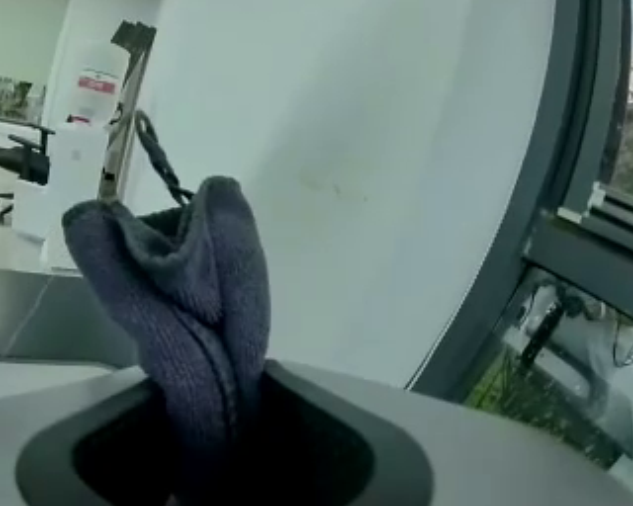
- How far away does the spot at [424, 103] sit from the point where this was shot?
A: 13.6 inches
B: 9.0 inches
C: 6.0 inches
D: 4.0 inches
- B
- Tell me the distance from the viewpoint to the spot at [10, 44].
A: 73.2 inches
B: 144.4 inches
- A
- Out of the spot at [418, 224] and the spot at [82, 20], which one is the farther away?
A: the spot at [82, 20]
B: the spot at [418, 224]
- A
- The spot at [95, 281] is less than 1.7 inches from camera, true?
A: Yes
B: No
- B
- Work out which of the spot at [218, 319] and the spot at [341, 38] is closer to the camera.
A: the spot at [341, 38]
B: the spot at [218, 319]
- B
